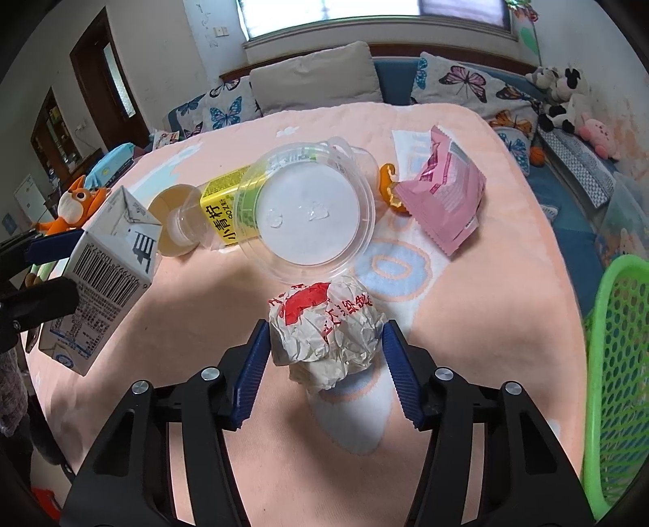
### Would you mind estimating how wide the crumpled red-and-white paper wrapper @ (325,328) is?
0.048m

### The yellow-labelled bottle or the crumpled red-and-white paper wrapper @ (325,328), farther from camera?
the yellow-labelled bottle

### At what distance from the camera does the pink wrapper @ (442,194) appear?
0.143m

